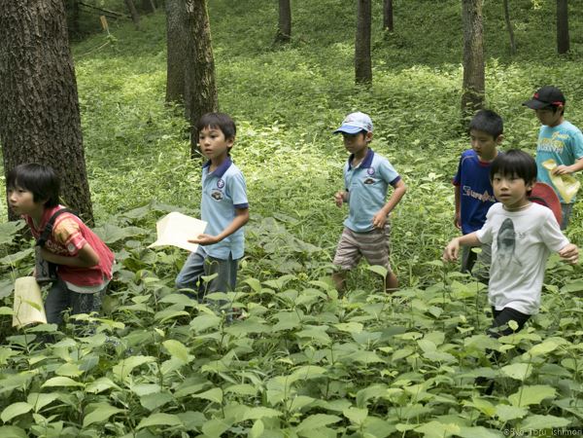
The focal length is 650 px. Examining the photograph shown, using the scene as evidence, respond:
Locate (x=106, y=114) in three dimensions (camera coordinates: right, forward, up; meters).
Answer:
(-3.73, 13.19, 2.11)

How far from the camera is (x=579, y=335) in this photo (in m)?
3.86

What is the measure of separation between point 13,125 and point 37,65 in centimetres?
52

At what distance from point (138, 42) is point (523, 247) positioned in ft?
93.6

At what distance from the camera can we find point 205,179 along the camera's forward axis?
15.1 ft

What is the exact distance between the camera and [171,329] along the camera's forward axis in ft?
12.5

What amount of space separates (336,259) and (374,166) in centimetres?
81

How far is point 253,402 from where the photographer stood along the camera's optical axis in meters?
3.12

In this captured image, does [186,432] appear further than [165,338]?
No

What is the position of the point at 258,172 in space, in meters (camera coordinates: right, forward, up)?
(-0.44, 8.77, 0.62)

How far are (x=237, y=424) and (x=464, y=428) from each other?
994 mm

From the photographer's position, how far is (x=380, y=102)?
13.6 metres

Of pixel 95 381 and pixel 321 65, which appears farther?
pixel 321 65

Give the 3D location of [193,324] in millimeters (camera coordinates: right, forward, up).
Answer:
(-512, 3428, -553)

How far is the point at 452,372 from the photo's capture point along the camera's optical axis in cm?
309

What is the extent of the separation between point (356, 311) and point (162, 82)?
14.1 meters

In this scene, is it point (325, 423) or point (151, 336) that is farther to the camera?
point (151, 336)

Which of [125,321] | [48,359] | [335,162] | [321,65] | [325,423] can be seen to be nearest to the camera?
[325,423]

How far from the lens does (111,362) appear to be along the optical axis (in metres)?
3.55

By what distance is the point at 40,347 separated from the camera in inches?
160

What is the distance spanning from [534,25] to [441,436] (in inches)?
923

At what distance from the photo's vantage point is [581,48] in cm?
2014

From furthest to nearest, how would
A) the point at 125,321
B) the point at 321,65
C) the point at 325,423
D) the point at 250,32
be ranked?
the point at 250,32 → the point at 321,65 → the point at 125,321 → the point at 325,423
